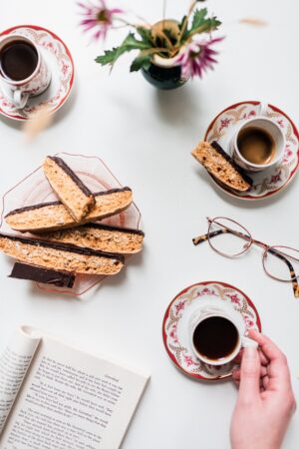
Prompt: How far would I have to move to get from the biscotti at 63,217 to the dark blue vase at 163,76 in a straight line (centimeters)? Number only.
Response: 19.9

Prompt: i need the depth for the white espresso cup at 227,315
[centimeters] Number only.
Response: 82.0

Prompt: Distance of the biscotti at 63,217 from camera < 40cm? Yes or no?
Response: no

